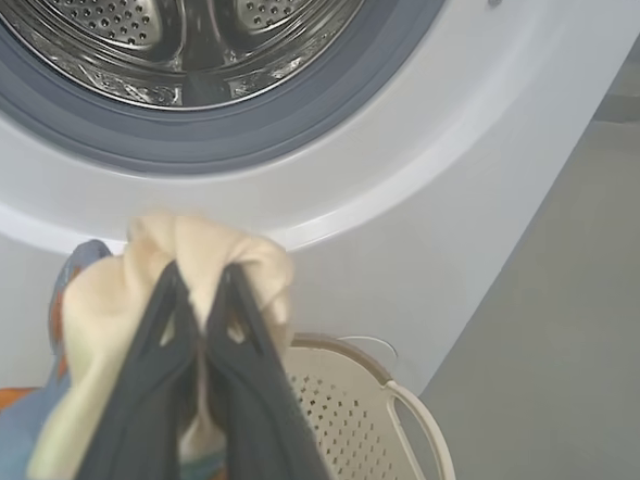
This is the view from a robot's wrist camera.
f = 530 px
Depth of pixel [208, 25] from the viewer? Answer: 36.1 centimeters.
Compare the depth of pixel [563, 12] and pixel [548, 116]; which is closer to the camera? Answer: Pixel [563, 12].
How far is pixel [41, 3] from me, looking through this camera? Answer: 31.8 centimeters.
Find the depth of pixel [422, 98]. Answer: 37.8 centimeters.
Estimate depth: pixel [211, 50]. Answer: 36.7 centimeters.
Report the point-to-point distance between pixel [563, 12] and pixel [41, 3]. Answer: 32.7 centimeters.
Using depth, how far is pixel [548, 116] from pixel [208, 25]? Answer: 24.1 centimeters.
Find the real distance, not the image one, between pixel [437, 267] and pixel [422, 98]. Answer: 16.3 centimeters.
